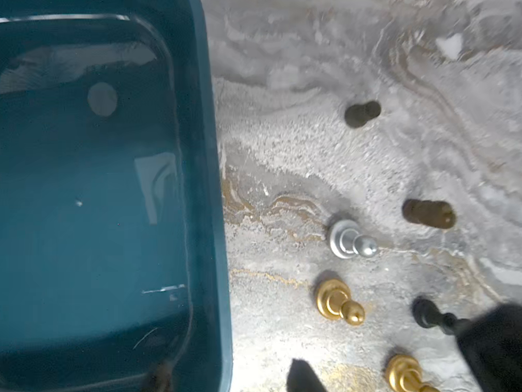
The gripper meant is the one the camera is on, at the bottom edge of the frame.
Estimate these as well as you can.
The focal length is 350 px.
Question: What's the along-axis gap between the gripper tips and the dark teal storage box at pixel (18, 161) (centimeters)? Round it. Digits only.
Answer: 13

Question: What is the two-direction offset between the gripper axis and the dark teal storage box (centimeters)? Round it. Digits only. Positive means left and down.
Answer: 13, -1

